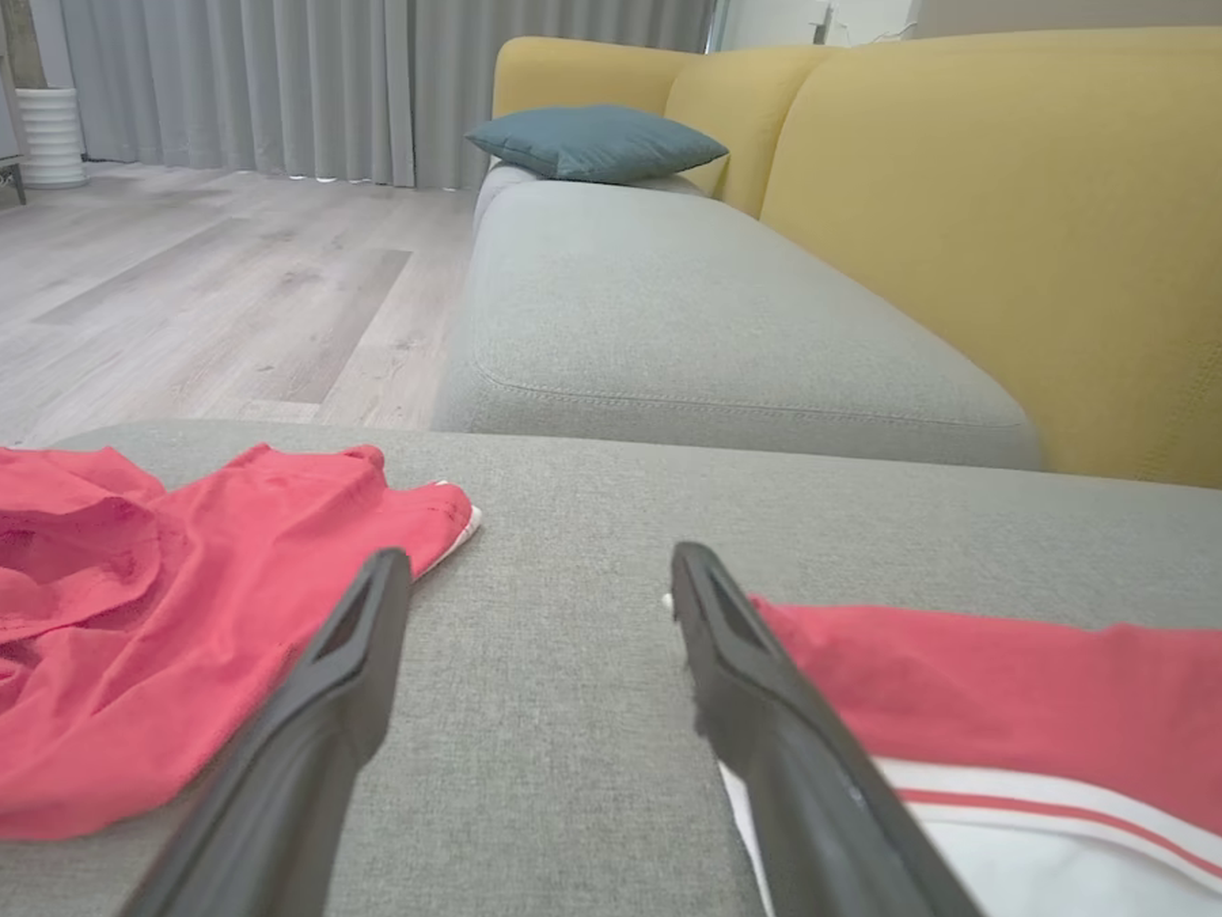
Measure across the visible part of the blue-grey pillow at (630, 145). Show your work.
Physical size ≈ 64.8 cm
Opposite edges: (469, 134), (727, 153)
Apparent size = sqrt((727 - 469)^2 + (153 - 134)^2) = 259 px
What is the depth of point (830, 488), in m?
0.368
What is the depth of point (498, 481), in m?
0.345
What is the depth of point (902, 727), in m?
0.188
